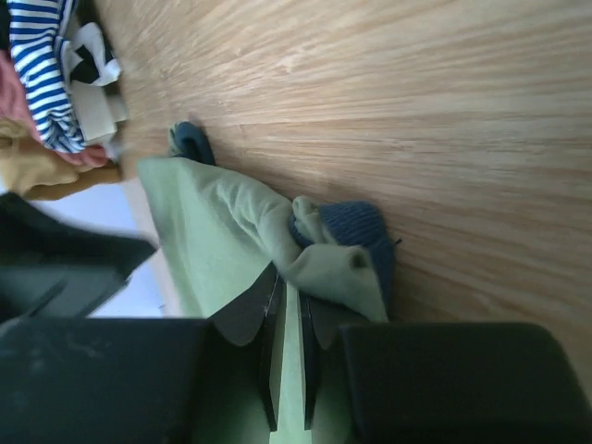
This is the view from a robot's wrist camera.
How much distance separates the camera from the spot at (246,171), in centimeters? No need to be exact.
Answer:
Roughly 19 cm from the viewpoint.
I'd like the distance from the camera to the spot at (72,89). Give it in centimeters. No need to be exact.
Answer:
The depth is 35 cm.
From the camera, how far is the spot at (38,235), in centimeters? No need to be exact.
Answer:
Approximately 25 cm.
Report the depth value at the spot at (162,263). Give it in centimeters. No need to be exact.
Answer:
61 cm from the camera.
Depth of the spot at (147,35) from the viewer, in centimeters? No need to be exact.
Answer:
I'd say 25 cm.
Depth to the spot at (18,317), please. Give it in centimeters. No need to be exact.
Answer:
That's 22 cm.
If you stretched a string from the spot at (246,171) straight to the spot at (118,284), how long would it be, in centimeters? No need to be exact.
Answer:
Roughly 10 cm in a straight line.
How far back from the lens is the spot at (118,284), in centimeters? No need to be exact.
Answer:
The spot at (118,284) sits about 21 cm away.
